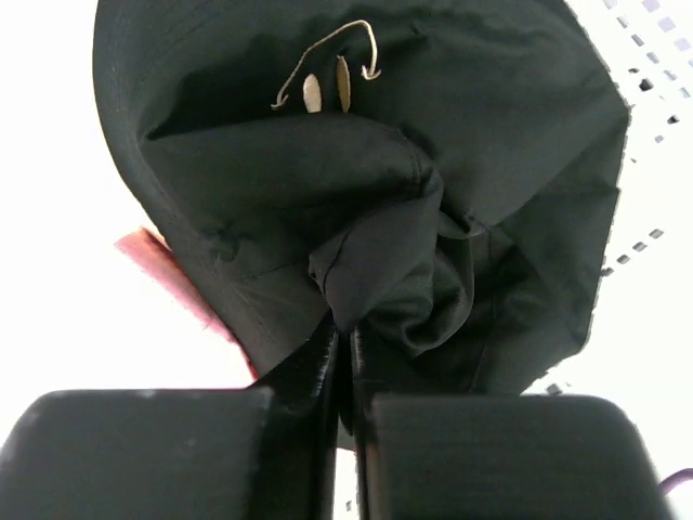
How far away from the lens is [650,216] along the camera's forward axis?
9.26 inches

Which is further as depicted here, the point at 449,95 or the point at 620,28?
the point at 620,28

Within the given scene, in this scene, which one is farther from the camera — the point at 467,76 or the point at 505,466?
the point at 467,76

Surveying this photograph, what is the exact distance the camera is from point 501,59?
17.5 centimetres

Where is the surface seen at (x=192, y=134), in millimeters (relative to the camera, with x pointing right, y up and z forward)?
(-57, 45, 158)

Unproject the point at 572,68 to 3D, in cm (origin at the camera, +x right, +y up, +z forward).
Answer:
(9.5, 8.0, 18.1)

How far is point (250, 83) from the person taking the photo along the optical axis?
17.3 cm

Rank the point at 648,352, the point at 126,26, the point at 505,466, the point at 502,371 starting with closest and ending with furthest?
the point at 505,466 → the point at 126,26 → the point at 502,371 → the point at 648,352

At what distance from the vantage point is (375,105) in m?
0.174

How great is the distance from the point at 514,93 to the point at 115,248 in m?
0.198

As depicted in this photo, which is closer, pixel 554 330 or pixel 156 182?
pixel 156 182

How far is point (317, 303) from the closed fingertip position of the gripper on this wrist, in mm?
15

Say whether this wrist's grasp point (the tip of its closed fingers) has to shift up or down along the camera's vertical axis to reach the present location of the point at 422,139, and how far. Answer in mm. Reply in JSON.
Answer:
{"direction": "up", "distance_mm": 64}

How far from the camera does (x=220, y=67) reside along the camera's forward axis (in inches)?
6.56

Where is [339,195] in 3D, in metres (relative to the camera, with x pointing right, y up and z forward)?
(-0.003, 0.023, 0.157)

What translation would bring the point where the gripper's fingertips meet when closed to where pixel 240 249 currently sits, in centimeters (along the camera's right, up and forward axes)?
(-4.0, 2.0, 1.7)

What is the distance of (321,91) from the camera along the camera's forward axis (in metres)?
0.178

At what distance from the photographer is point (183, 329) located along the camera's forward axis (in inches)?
8.79

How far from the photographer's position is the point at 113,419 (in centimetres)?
3.5

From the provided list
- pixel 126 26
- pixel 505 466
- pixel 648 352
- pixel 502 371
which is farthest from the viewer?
pixel 648 352

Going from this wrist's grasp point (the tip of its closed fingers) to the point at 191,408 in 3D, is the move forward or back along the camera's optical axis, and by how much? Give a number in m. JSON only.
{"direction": "back", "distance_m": 0.114}

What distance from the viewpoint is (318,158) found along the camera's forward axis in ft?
0.508

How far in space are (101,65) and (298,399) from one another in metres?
0.173

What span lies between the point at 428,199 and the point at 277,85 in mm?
79

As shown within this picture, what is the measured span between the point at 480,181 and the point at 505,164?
1.3cm

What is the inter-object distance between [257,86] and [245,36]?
1.8 cm

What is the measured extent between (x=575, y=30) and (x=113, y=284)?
248mm
